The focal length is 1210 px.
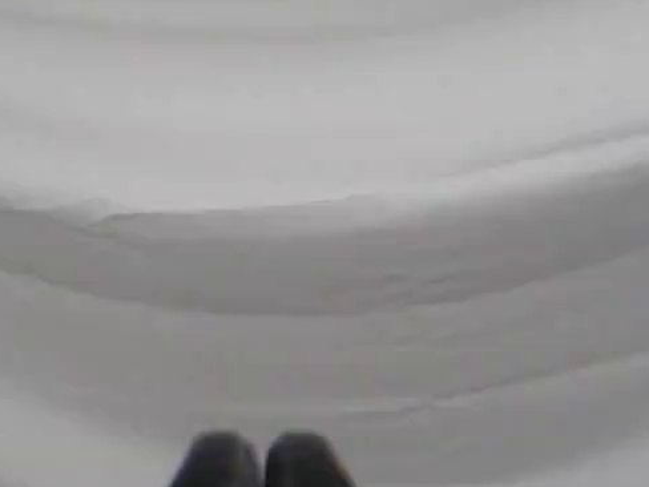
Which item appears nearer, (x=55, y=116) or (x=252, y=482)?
(x=252, y=482)

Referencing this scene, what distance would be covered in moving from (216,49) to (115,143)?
129mm

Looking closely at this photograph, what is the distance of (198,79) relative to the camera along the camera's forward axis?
1119mm

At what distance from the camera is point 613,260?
1072mm

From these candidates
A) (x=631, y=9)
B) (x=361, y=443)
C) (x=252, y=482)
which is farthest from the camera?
(x=361, y=443)

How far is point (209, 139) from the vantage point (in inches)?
43.72

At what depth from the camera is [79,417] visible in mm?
1241

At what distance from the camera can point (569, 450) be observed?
118.6 centimetres

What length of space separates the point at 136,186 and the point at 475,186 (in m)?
0.314

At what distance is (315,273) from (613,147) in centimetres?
28.6

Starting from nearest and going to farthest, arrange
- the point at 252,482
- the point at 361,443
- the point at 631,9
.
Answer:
the point at 252,482 → the point at 631,9 → the point at 361,443

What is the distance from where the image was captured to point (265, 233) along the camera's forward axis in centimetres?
109.7

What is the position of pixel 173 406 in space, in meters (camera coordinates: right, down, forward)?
(-0.152, 0.165, 1.214)

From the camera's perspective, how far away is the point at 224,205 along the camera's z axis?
3.599 ft

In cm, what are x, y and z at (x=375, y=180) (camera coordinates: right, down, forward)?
(4.5, -5.6, 106.8)

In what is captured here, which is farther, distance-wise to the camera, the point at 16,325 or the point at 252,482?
the point at 16,325

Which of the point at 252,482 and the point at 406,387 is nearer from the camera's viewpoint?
the point at 252,482

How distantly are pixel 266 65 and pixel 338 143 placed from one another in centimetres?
10.2

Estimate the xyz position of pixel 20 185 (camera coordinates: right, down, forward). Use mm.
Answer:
(-290, -55, 1140)

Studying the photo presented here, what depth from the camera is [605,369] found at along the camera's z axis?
1.142 metres

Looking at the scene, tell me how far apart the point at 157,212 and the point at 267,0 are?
0.219 meters

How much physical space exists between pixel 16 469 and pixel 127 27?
46.9cm

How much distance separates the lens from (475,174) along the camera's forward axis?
104.6cm
